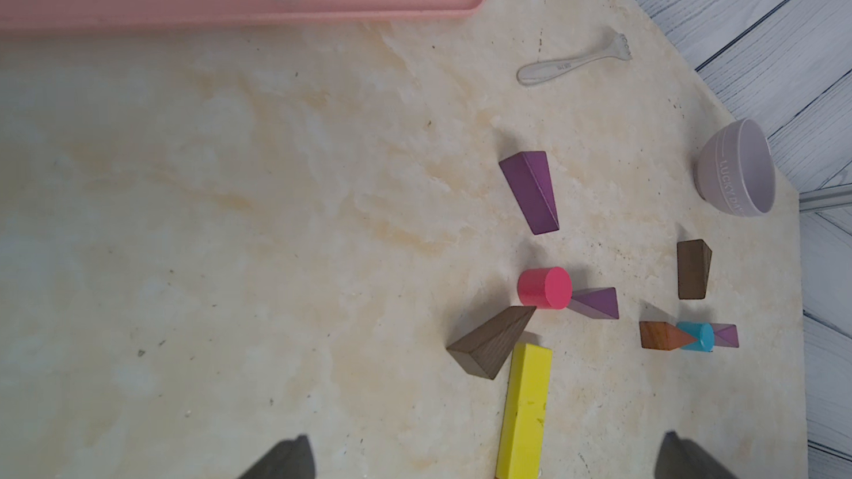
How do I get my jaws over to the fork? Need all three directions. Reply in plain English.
Travel 6.3 cm to the right, 5.1 cm up and 31.2 cm forward.

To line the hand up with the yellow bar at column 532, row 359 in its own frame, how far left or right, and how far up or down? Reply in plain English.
To line the gripper up with the yellow bar at column 532, row 359 in its own frame, it should move 4.3 cm to the right and 12.0 cm down.

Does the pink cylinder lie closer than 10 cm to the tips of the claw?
no

